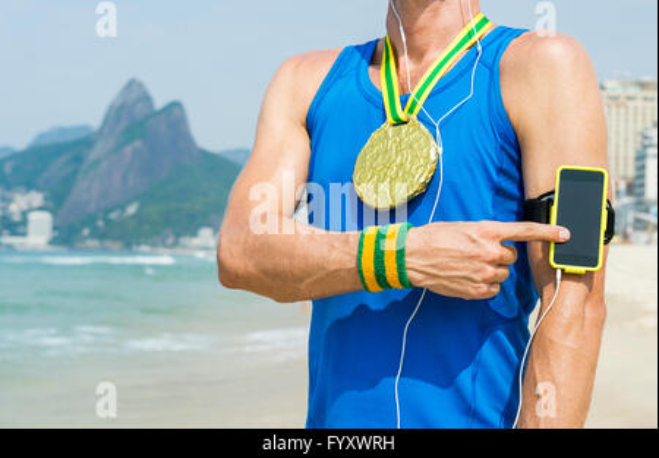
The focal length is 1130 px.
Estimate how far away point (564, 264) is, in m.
1.257
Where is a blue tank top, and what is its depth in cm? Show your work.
Location: (441, 325)
Endpoints: (377, 41), (415, 425)
Size in pixels = sqrt((415 - 377)^2 + (425 - 41)^2) = 386 px
True size: about 46.3 cm
Distance from the camera = focal length * true size / size in pixels = 1130 * 46.3 / 386 = 135.5 cm
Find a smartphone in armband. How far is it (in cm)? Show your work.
Location: (580, 218)
Endpoints: (577, 272), (583, 167)
Size in pixels = sqrt((583 - 577)^2 + (272 - 167)^2) = 105 px
True size: about 11.8 cm
Distance from the camera = focal length * true size / size in pixels = 1130 * 11.8 / 105 = 127.0 cm
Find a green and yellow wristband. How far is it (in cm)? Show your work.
Location: (382, 258)
Endpoints: (381, 290), (385, 226)
Size in pixels = sqrt((385 - 381)^2 + (290 - 226)^2) = 64 px
True size: about 7.5 cm
Distance from the camera = focal length * true size / size in pixels = 1130 * 7.5 / 64 = 132.4 cm
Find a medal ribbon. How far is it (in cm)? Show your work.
Location: (429, 75)
Endpoints: (384, 104), (488, 19)
Size in pixels = sqrt((488 - 384)^2 + (104 - 19)^2) = 134 px
True size: about 16.7 cm
Distance from the camera = focal length * true size / size in pixels = 1130 * 16.7 / 134 = 140.8 cm
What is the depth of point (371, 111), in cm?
143.8
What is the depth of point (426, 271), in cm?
129.1
